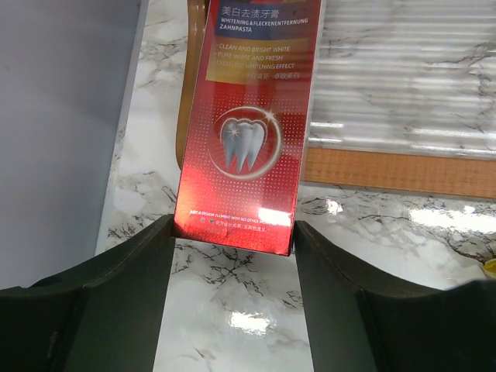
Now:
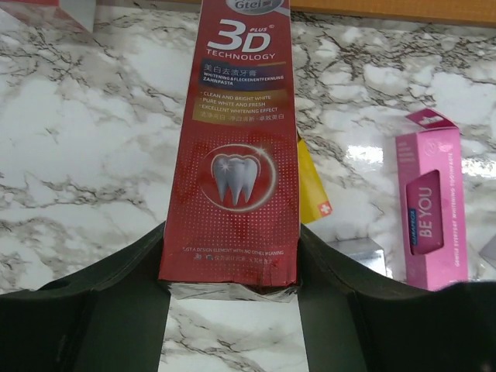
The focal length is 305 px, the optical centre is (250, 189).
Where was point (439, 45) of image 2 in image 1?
out of view
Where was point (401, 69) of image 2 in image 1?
out of view
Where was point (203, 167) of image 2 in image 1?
moved
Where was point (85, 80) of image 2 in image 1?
[257, 284]
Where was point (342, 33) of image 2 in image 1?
out of view
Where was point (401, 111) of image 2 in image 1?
out of view
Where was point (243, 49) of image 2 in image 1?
out of view
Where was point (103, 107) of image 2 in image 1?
[282, 325]
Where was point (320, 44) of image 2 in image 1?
out of view
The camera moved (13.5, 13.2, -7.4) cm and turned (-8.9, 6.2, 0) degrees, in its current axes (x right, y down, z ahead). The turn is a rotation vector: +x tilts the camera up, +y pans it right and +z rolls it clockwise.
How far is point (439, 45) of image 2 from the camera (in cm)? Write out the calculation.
In image 1: out of view, so can't triangulate
Depth ≈ 25.7 cm
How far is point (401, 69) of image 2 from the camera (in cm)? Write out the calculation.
In image 1: out of view, so can't triangulate
Depth ≈ 26.0 cm
